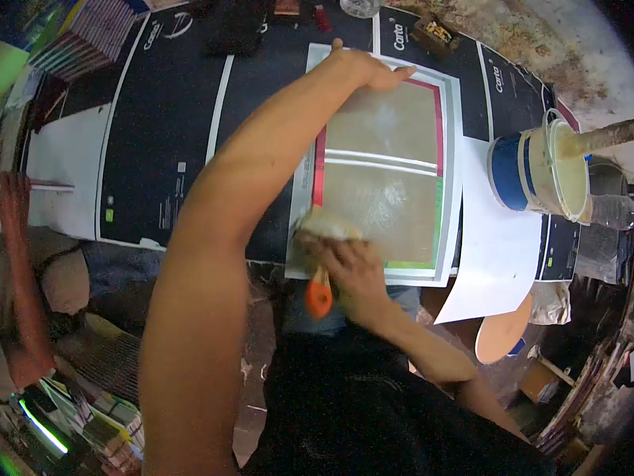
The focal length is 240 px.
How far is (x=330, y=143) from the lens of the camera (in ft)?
1.242

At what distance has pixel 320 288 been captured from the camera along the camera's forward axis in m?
0.248

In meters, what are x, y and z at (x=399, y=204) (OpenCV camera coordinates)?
(0.140, -0.057, 0.395)

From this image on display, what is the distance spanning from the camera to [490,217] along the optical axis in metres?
0.430

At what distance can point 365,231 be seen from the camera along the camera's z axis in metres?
0.396

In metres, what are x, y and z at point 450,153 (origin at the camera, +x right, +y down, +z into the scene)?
(0.264, -0.164, 0.404)

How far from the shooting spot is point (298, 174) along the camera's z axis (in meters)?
0.396

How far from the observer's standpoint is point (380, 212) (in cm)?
39.5

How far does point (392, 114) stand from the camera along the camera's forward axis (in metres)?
0.375

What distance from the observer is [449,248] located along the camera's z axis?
1.411 feet

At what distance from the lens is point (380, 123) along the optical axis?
1.232 ft

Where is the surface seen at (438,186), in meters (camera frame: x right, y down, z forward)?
(0.223, -0.092, 0.397)
